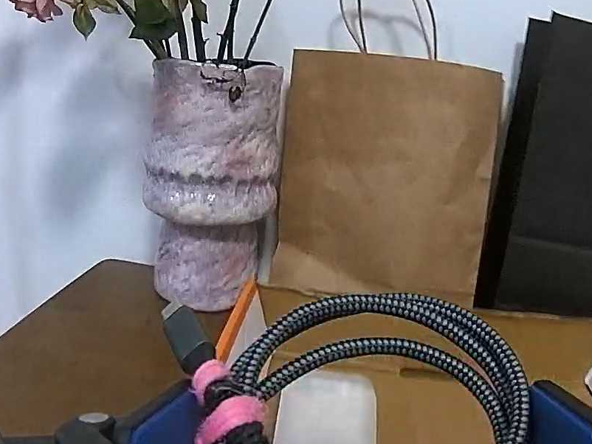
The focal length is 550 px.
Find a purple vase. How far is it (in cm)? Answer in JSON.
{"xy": [212, 157], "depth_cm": 45.7}
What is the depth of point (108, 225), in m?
0.624
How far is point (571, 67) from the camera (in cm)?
42.6
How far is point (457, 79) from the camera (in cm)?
48.5
